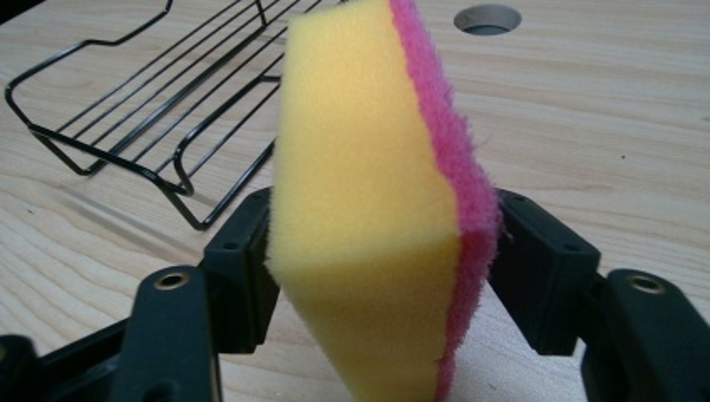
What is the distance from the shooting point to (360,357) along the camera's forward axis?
0.07m

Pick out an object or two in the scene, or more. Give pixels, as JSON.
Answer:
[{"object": "yellow-and-pink sponge", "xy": [377, 208]}]

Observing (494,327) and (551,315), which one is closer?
(551,315)

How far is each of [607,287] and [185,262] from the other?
0.17 meters

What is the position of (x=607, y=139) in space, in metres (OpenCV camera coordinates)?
(0.132, -0.032, 0.189)

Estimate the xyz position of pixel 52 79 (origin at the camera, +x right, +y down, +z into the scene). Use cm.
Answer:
(-27.3, -11.0, 32.8)

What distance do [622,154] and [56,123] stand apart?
382 mm

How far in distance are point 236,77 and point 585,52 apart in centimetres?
24.7

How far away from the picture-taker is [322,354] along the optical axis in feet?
0.47

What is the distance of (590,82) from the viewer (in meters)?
0.22

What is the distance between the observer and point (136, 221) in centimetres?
20.3

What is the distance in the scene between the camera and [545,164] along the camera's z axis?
18.5cm

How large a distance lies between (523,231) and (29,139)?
345 mm

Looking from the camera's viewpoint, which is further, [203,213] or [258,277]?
[203,213]

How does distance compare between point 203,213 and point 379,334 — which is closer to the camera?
point 379,334

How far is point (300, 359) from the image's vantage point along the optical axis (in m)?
0.14

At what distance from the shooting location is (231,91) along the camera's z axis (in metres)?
0.27

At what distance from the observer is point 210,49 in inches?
12.56
